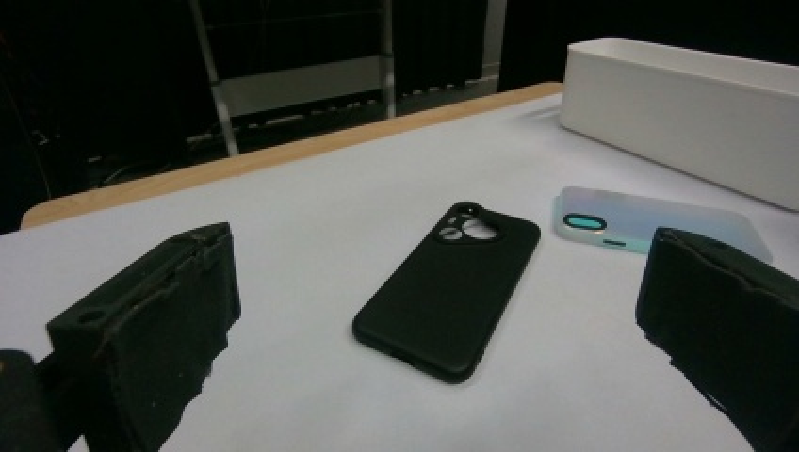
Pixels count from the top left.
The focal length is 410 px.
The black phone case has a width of 7.3 centimeters.
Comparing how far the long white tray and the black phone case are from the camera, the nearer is the black phone case.
